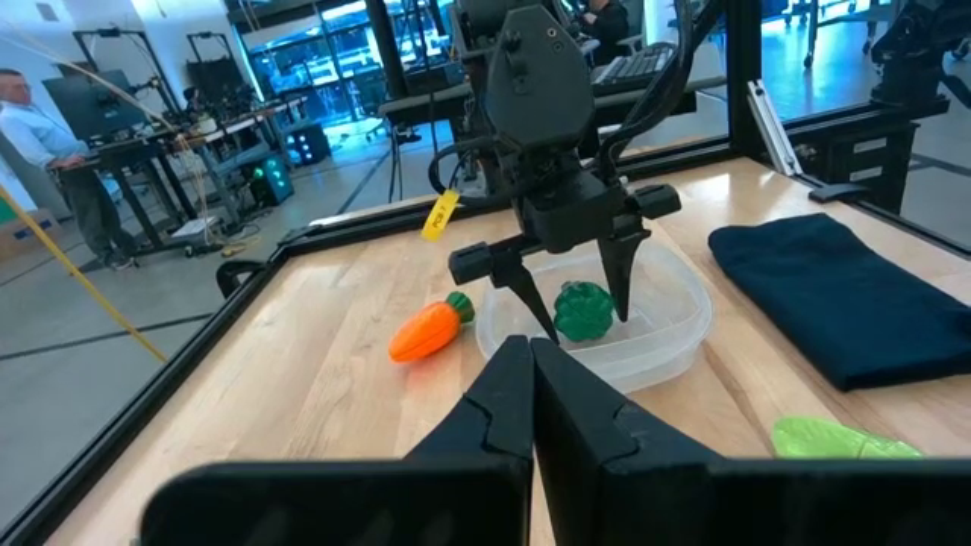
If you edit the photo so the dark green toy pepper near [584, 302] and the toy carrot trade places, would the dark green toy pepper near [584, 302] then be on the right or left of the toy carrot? left
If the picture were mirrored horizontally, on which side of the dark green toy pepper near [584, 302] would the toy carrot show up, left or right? right
